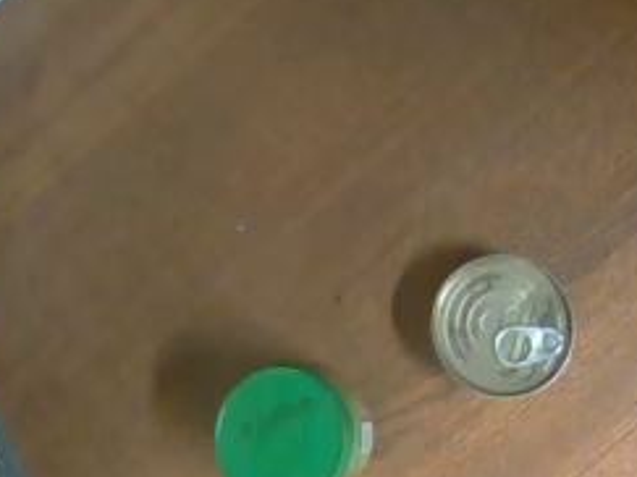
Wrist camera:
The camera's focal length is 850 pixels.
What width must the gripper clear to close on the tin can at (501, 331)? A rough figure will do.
75 millimetres
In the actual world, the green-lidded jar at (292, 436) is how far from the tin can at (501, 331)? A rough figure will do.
Roughly 125 millimetres in a straight line.
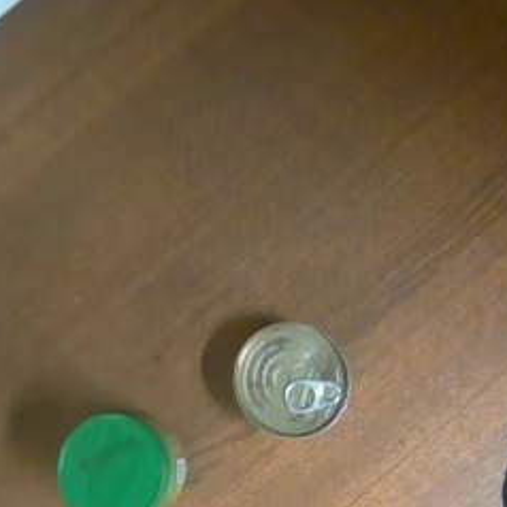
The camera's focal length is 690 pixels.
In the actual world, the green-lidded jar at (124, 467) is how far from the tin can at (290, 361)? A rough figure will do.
Roughly 130 millimetres in a straight line.
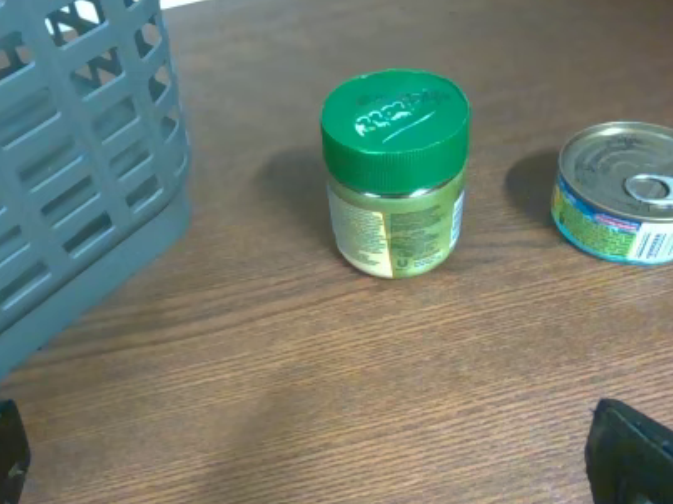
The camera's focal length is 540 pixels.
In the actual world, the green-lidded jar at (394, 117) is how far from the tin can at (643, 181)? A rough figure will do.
Roughly 132 millimetres in a straight line.
